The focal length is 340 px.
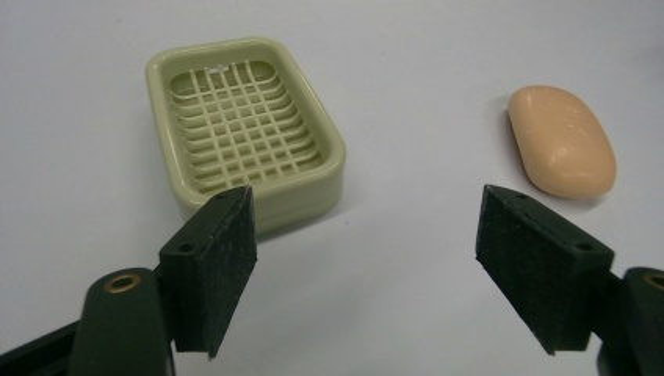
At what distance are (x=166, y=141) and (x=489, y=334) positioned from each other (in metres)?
0.178

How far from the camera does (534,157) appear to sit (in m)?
0.204

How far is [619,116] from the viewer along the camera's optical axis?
261 millimetres

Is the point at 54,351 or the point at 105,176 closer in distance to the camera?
the point at 54,351

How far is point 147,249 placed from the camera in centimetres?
16.4

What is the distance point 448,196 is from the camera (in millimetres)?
201

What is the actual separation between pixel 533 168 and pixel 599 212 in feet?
0.159

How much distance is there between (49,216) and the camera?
0.169 metres

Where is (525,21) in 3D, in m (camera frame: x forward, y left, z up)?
(0.336, -0.192, 0.167)

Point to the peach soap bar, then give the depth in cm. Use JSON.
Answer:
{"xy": [562, 141], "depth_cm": 20.3}

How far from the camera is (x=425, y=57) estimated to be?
28.2 centimetres

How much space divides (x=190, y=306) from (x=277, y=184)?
3.56 inches

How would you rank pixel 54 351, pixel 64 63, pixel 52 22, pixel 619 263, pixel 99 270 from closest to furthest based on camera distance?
pixel 54 351 → pixel 99 270 → pixel 619 263 → pixel 64 63 → pixel 52 22

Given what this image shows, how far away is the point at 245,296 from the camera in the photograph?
0.156m

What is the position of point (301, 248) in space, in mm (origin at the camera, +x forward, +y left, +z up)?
(173, 16, -30)

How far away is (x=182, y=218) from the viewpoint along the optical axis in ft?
0.575

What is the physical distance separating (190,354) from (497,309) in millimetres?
141

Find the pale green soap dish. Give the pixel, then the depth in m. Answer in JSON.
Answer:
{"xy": [243, 133], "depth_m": 0.191}

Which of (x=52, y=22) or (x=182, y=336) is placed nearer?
(x=182, y=336)
